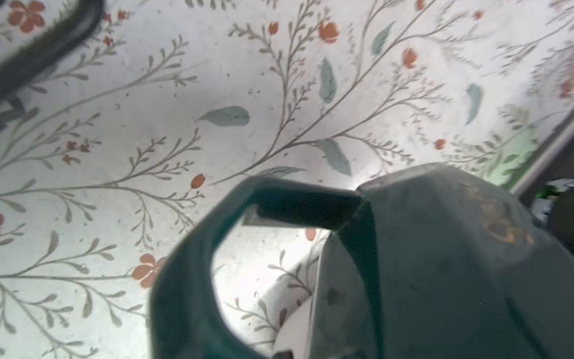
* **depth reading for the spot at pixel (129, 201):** 18.8cm
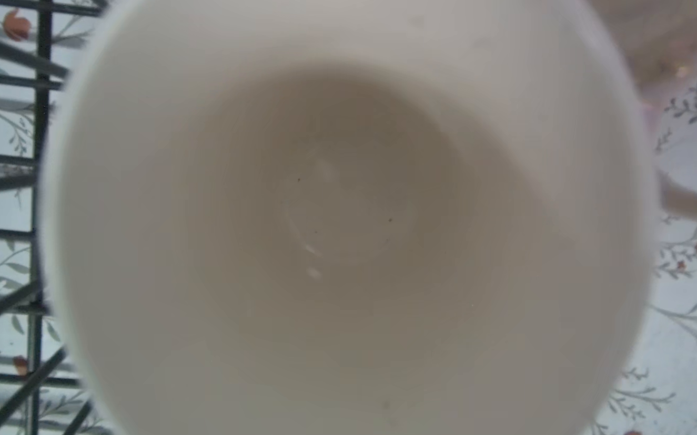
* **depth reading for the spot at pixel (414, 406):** 7.4cm
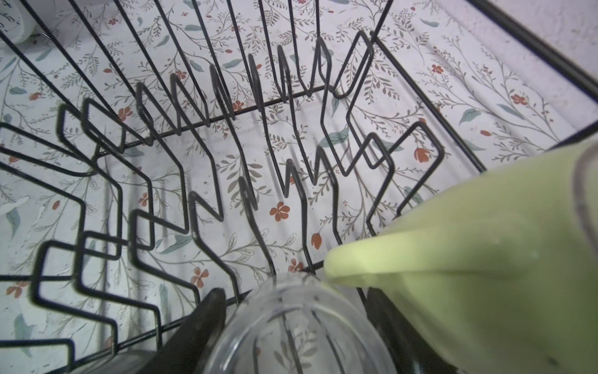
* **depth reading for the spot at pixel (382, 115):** 23.2cm
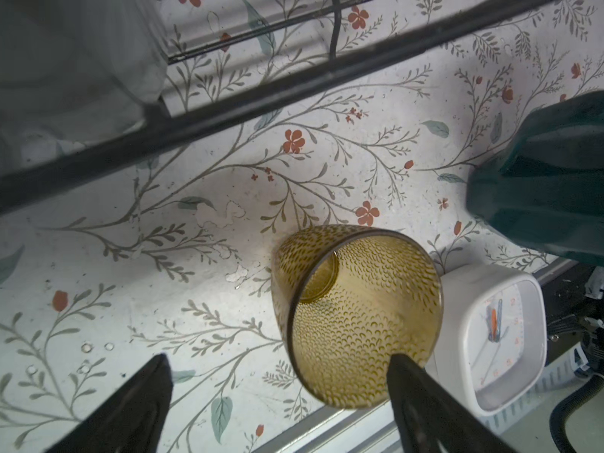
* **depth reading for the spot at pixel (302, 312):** 17.0cm
